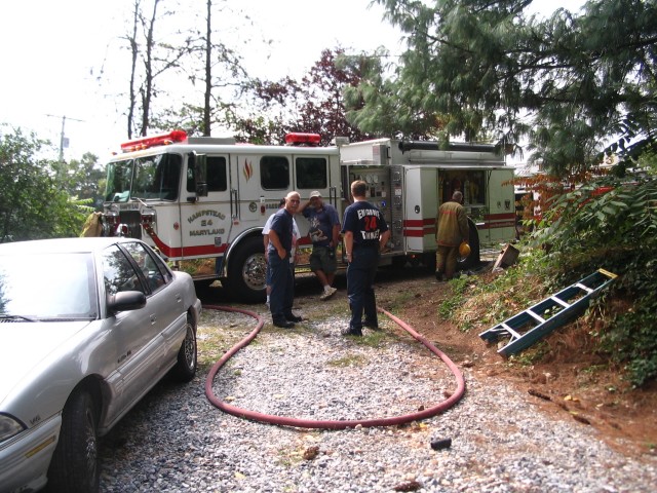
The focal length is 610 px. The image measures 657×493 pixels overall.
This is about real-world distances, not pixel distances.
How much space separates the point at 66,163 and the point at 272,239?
8.22 meters

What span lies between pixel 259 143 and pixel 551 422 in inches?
546

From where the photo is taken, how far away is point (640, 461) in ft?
11.5

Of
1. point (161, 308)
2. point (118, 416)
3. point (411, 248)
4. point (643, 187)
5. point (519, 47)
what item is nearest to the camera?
point (118, 416)

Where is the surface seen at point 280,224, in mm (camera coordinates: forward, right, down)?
(7562, -594, -275)

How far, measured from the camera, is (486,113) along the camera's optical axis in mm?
7969

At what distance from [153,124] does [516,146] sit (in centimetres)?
1031

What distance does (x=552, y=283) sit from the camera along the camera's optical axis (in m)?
6.53

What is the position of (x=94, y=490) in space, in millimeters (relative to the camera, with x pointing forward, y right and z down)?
(3316, -1274, 1330)

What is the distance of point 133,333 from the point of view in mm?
4184

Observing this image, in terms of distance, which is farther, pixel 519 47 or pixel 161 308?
pixel 519 47

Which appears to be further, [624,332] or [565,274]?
[565,274]

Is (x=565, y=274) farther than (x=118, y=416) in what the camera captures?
Yes

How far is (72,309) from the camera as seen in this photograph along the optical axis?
3.89m

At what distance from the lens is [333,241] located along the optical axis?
31.8 feet

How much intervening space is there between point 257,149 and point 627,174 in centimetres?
551

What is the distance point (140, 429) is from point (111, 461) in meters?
0.55

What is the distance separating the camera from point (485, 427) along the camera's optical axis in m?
4.21

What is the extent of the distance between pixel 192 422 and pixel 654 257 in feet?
13.6

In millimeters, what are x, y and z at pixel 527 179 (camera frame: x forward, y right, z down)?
(8867, 2897, -981)

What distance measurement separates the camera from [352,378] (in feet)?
18.0

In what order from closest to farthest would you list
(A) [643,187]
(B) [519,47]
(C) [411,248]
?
(A) [643,187]
(B) [519,47]
(C) [411,248]

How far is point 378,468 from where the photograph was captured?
3.69m
